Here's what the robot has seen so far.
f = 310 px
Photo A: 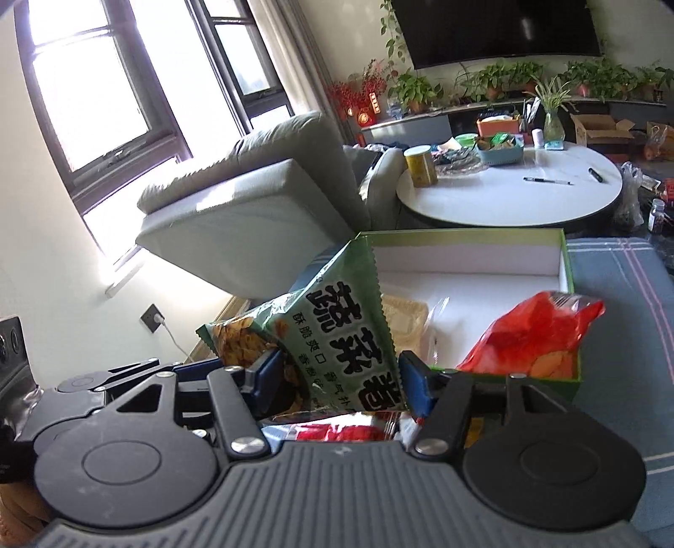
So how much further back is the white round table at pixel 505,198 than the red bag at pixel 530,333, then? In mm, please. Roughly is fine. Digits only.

527

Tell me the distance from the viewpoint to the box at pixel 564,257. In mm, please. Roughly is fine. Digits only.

270

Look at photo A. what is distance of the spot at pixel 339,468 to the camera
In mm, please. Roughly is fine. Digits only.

50

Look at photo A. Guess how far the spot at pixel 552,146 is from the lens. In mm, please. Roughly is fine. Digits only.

866

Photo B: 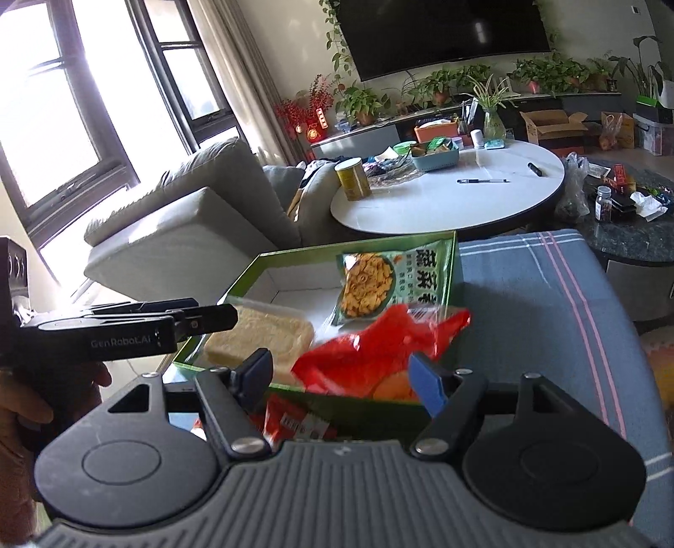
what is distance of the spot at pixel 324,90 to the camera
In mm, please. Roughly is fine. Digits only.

2110

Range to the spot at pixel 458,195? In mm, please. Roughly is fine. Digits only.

750

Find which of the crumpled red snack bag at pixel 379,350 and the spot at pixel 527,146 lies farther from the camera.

spot at pixel 527,146

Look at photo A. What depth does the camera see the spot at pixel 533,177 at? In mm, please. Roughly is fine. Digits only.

750

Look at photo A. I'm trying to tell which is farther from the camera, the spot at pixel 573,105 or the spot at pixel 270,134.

spot at pixel 573,105

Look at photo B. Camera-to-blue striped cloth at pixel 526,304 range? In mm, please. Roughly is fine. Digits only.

282

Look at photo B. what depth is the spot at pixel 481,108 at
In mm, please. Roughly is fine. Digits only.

1008

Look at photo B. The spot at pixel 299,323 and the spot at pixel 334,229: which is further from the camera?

spot at pixel 334,229

